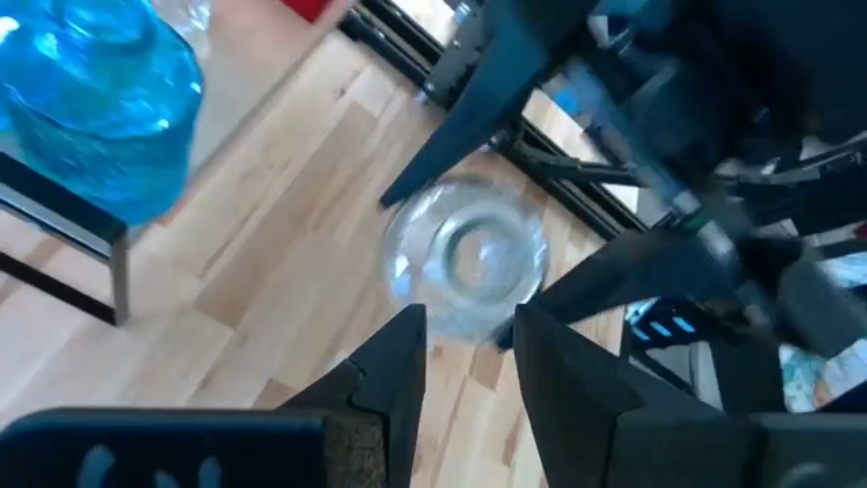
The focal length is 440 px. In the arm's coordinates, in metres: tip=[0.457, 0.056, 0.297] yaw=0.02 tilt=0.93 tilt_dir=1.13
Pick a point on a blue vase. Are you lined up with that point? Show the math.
Blue vase: at (103, 83)
Where the gripper would land if lowered vertically: (251, 417)
Offset right in the image: about -0.104 m
Offset up in the image: about 0.081 m
Image right, in the arm's axes = (cos(yaw), sin(yaw)) = (cos(0.02), sin(0.02)) = (1.000, 0.020)
Image up, in the arm's axes = (-sin(yaw), cos(yaw)) = (-0.020, 1.000)
Move = offset right * image right + offset up * image up = -0.104 * (1.000, 0.020) + 0.081 * (-0.020, 1.000) = (-0.106, 0.079) m
Goal = tip + move = (0.457, 0.056) + (-0.106, 0.079) = (0.351, 0.135) m
Distance to move = sqrt((-0.106)^2 + 0.079^2) = 0.132 m
Lined up (within 0.02 m)? 0.132 >= 0.02, so no
